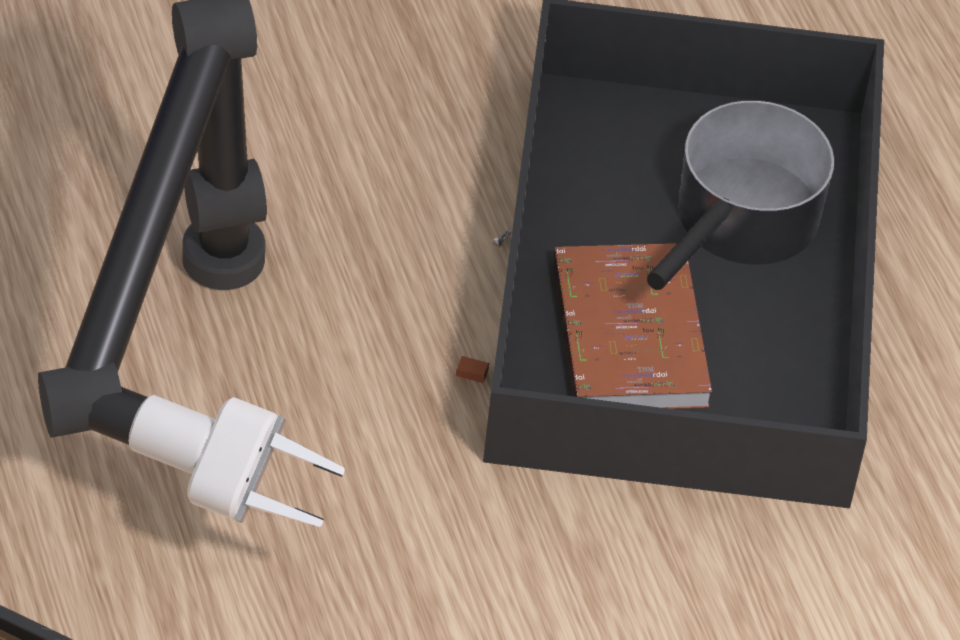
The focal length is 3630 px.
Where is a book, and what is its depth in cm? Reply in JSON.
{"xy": [630, 327], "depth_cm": 402.3}
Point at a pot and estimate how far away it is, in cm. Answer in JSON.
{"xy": [749, 186], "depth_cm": 420.5}
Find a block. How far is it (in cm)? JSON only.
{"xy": [472, 369], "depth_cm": 399.0}
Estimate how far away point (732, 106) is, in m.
4.165
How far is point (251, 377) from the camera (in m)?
3.978
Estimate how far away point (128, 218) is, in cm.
380.9
